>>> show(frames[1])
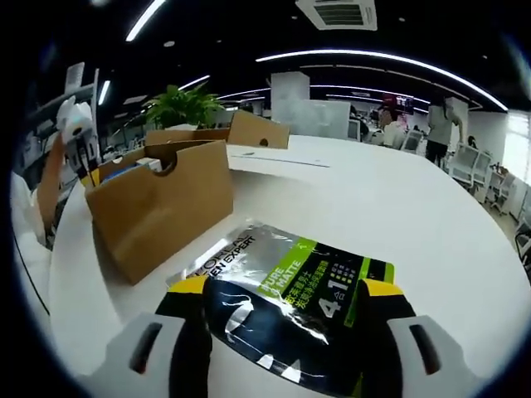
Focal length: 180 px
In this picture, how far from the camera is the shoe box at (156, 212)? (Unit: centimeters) 12.4 cm.
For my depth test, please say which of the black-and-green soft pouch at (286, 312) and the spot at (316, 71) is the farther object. The spot at (316, 71).
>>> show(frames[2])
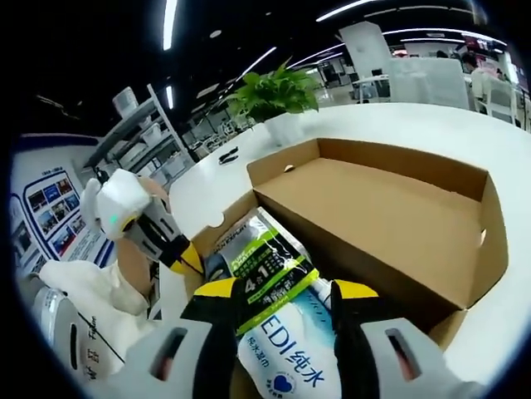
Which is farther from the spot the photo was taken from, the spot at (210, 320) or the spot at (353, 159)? The spot at (353, 159).
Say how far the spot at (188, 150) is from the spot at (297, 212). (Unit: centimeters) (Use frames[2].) 219.7 cm.
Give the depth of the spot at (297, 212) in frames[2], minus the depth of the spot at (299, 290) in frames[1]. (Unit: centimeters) 7.3 cm.
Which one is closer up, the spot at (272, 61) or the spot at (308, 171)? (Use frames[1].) The spot at (308, 171).
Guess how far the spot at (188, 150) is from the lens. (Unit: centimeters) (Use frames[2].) 191.3 cm.
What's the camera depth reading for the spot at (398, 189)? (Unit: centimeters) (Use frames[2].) 16.8 cm.
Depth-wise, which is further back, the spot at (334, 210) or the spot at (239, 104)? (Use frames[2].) The spot at (239, 104).
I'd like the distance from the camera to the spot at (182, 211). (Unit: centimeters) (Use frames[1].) 15.0 cm.
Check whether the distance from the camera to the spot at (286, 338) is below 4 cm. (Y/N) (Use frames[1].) N.
